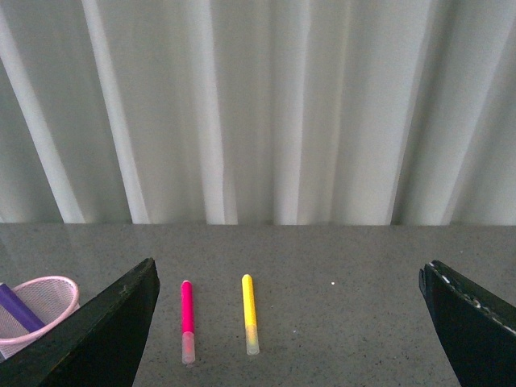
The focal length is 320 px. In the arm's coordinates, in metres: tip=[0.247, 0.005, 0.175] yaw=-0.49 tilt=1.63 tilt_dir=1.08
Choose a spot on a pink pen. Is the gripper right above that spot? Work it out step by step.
Pink pen: at (186, 319)
Spot straight below the gripper: below the image
Offset right in the image ≈ -0.114 m
Offset up in the image ≈ 0.235 m
Image right, in the arm's axes = (cos(yaw), sin(yaw)) = (cos(-0.49), sin(-0.49)) = (0.882, -0.471)
Image up, in the arm's axes = (-sin(yaw), cos(yaw)) = (0.471, 0.882)
Move = offset right × image right + offset up × image up = -0.114 × (0.882, -0.471) + 0.235 × (0.471, 0.882) = (0.010, 0.261) m
Target = tip + move = (0.247, 0.005) + (0.010, 0.261) = (0.257, 0.266) m
Distance to move = √(0.010² + 0.261²) = 0.261 m
Lined up (within 0.02 m)? 0.261 ≥ 0.02, so no
